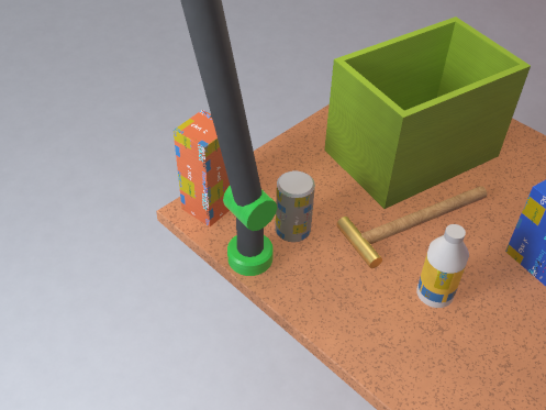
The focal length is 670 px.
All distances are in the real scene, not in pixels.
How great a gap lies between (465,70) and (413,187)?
279 millimetres

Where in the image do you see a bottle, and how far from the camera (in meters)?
[443,267], 1.045 meters

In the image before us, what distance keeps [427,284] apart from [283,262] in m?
0.252

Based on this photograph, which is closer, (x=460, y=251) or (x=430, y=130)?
(x=460, y=251)

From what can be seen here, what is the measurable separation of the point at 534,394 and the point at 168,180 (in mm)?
1789

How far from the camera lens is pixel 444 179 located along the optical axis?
133.0 centimetres

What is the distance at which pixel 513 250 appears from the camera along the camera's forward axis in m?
1.187

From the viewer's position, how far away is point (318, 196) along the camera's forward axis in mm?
1298

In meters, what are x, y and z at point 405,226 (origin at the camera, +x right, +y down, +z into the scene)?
(0.243, 0.040, 1.221)

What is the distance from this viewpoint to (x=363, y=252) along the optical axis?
117.2cm

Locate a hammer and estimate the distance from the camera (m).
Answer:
(402, 224), 1.217 m

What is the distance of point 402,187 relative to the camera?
1261 mm

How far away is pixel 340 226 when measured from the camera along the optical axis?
1.219m

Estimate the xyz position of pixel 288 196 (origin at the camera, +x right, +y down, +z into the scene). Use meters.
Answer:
(0.026, -0.015, 1.128)

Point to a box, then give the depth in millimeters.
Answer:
[200,168], 1140 millimeters

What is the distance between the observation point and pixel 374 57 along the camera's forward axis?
4.181 feet

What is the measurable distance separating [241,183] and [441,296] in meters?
0.382

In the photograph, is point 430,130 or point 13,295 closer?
point 430,130

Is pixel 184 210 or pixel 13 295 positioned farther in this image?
pixel 13 295

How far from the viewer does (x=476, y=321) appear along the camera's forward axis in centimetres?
110.0
